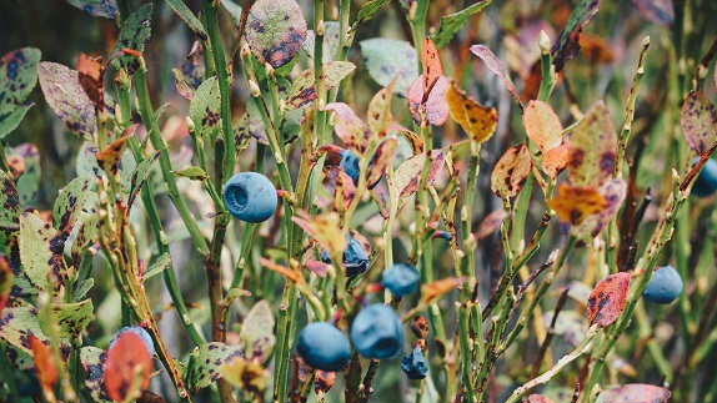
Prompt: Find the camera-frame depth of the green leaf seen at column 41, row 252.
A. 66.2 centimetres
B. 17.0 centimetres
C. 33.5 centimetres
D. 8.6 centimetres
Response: B

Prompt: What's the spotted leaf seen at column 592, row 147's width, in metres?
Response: 0.007 metres

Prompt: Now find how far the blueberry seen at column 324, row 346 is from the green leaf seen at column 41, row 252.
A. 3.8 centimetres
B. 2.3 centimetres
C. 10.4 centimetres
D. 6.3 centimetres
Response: D

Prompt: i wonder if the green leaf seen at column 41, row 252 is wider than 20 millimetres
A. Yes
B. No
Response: B

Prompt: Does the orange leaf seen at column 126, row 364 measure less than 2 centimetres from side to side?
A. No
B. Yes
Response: B

